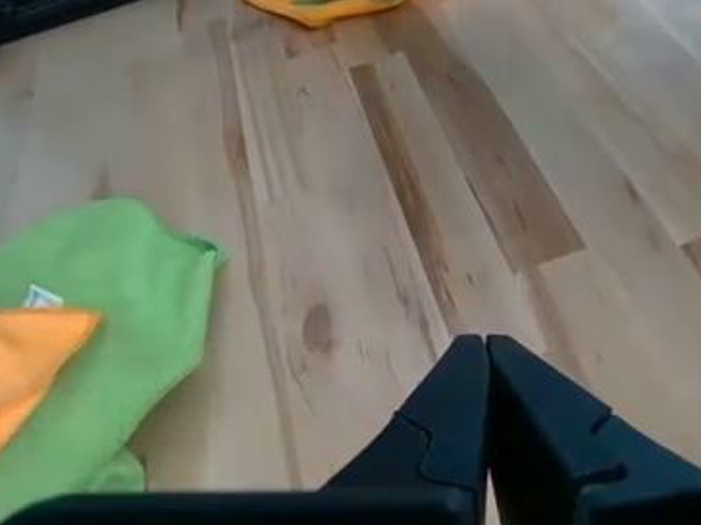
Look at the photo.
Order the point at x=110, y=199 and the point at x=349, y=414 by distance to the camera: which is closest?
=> the point at x=349, y=414
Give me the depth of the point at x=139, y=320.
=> about 33.8 cm
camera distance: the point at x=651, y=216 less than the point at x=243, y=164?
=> yes
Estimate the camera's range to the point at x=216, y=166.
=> about 45.6 cm
